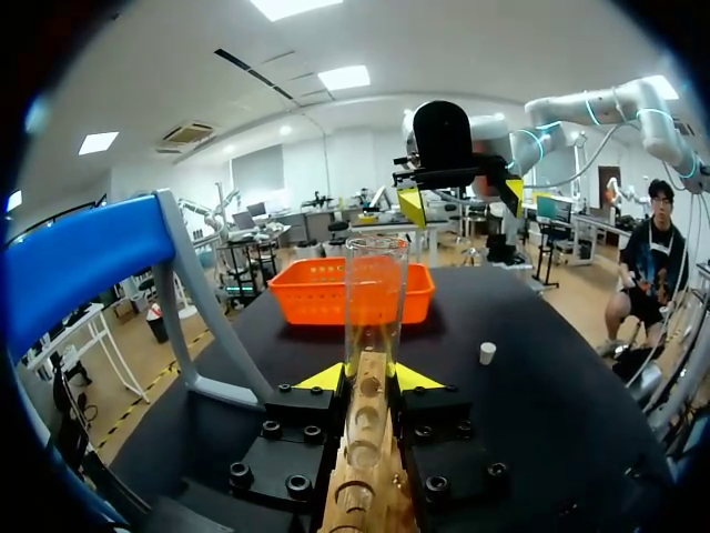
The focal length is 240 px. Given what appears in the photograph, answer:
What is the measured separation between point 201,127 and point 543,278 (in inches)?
206.94

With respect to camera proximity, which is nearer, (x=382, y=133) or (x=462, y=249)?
(x=462, y=249)

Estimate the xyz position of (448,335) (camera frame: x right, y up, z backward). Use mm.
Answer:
(132, -94, -359)

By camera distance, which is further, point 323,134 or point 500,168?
point 323,134

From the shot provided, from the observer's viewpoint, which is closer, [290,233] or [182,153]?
[182,153]

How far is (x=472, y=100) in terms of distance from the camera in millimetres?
2655

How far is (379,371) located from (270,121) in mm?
4322

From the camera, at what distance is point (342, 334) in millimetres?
393

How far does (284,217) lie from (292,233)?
42.6 centimetres

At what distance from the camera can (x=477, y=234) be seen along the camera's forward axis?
440.9 cm

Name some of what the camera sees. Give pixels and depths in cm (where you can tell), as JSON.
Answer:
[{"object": "test tube", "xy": [374, 293], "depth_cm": 8.0}, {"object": "rack", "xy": [361, 468]}]

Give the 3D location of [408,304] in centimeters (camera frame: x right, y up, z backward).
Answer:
(6.9, -4.4, -38.3)

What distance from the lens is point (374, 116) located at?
12.233ft

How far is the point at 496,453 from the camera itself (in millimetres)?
156

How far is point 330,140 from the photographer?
4633mm

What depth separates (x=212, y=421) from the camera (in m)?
0.208

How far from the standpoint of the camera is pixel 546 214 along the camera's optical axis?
6.065 ft

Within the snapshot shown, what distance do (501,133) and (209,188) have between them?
6.171 meters
